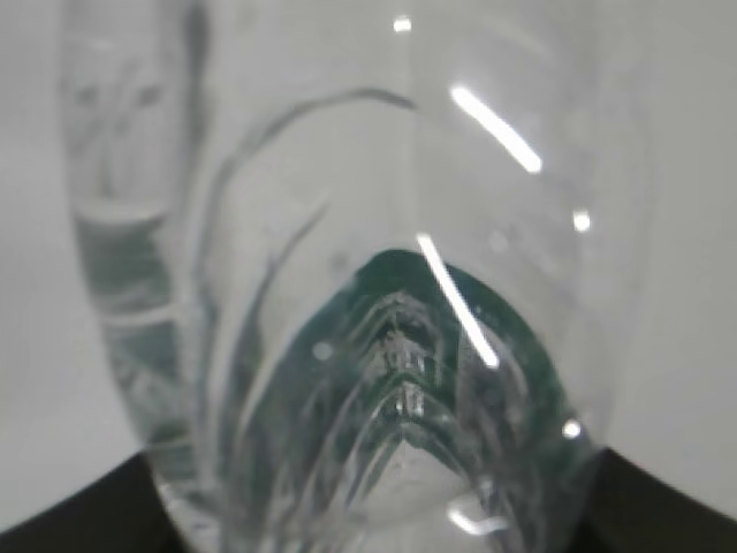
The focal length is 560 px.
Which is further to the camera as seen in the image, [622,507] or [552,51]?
[552,51]

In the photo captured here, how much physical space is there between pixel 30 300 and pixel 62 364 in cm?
4.8

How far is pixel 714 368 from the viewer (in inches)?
14.52

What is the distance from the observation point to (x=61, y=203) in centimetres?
31.9

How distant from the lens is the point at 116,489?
0.072 m

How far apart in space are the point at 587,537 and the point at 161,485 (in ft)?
0.171

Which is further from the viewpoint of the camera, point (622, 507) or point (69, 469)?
point (69, 469)

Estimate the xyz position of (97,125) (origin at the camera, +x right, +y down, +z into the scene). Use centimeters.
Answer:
(-15.4, -7.4, 32.1)

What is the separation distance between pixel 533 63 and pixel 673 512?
333mm

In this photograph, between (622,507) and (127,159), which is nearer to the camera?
(622,507)

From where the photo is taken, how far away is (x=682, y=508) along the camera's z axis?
0.066 metres

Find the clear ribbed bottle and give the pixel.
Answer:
(380, 289)

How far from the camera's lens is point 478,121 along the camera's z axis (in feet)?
1.172

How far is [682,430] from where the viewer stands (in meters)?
0.374

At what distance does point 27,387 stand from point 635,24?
0.416m

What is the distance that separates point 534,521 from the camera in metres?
0.080

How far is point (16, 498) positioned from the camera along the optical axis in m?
0.315

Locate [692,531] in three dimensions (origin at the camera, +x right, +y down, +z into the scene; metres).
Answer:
(0.034, 0.029, 0.060)
